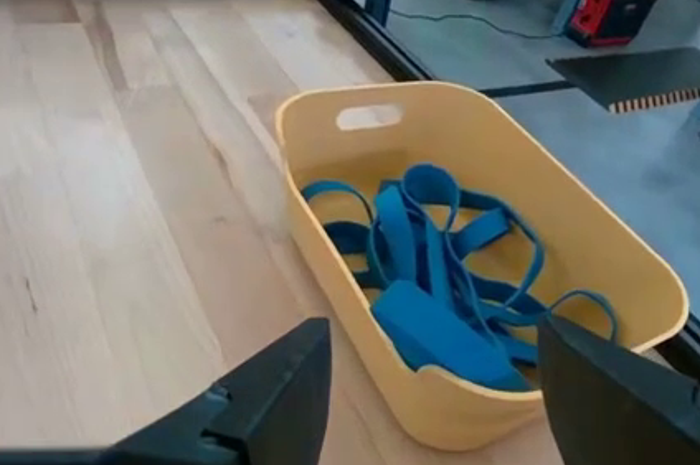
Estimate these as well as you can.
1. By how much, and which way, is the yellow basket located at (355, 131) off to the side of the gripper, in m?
0.025 m to the left
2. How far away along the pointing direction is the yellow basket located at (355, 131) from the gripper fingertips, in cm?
~23.9 cm
